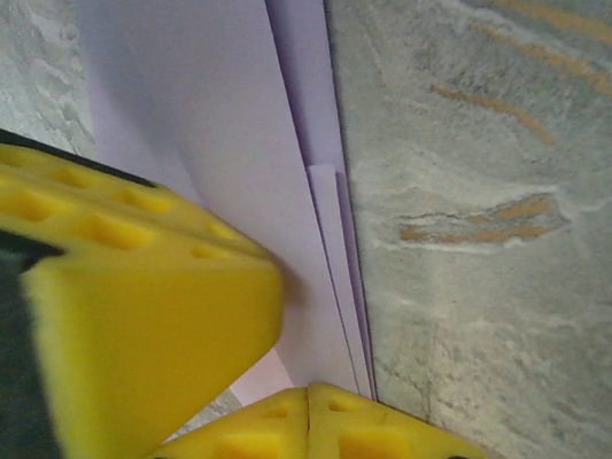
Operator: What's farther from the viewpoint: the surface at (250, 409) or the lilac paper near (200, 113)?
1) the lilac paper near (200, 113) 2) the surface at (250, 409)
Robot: 1
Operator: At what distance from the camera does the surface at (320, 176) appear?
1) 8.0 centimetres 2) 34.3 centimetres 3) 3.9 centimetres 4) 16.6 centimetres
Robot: 1
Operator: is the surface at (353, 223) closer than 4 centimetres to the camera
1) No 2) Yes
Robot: 1
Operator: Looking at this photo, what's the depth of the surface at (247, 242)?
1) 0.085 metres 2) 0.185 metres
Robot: 1
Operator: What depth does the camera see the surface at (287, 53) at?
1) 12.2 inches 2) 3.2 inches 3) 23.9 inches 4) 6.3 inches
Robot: 2
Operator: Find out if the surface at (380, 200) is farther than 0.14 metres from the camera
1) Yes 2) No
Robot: 2
